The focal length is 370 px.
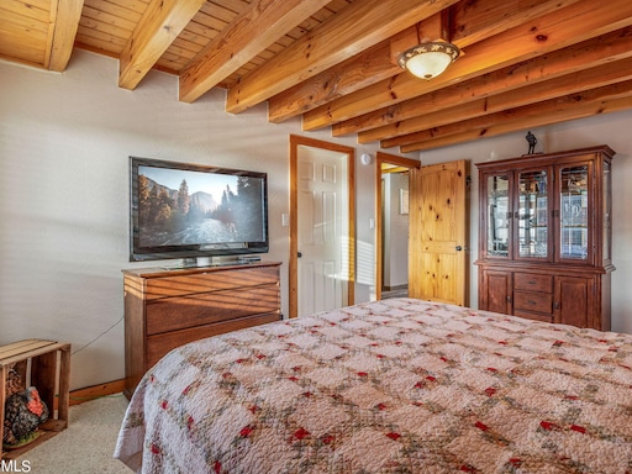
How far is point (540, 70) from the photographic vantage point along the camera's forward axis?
2.40 m

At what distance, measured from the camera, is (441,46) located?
187cm

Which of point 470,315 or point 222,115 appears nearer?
point 470,315

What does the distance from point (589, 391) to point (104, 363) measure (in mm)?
2963

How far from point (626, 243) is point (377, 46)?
3.09m

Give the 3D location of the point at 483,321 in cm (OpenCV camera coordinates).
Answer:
(88, 44, 189)

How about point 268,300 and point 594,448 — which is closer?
point 594,448

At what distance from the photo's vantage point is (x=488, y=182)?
3.95 m

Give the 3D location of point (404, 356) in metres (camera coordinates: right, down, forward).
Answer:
(0.34, 0.46, 1.42)

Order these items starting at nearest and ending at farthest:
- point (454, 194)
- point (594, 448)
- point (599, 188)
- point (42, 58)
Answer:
point (594, 448)
point (42, 58)
point (599, 188)
point (454, 194)

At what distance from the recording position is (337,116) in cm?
339

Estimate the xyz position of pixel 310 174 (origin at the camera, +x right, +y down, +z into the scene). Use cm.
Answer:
(-5, -70, 412)

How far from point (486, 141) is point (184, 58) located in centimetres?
346

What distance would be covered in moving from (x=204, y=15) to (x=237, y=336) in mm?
1864

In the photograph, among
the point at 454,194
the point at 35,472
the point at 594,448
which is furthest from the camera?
the point at 454,194

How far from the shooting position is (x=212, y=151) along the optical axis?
3.30 metres

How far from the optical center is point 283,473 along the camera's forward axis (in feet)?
2.77

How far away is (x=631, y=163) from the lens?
131 inches

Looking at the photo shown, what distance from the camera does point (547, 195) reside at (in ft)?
11.5

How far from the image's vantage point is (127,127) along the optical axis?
2.87 meters

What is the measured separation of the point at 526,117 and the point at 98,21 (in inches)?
142

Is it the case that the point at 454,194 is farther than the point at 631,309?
Yes

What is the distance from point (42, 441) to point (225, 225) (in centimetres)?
181
